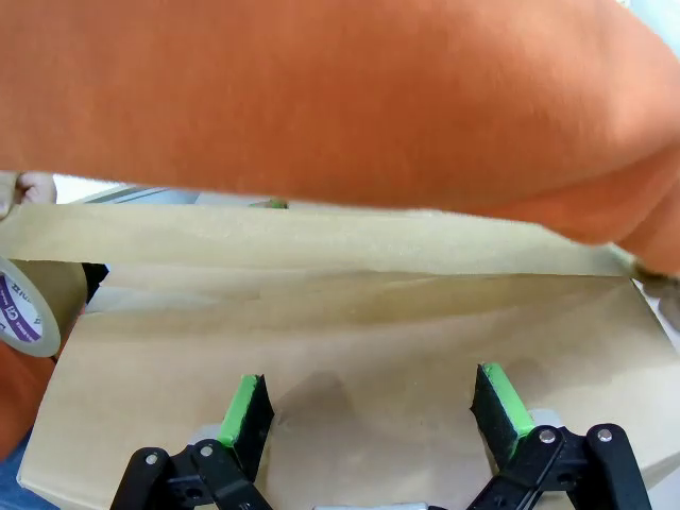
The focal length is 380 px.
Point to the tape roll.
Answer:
[27,309]

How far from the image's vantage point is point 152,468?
8.4cm
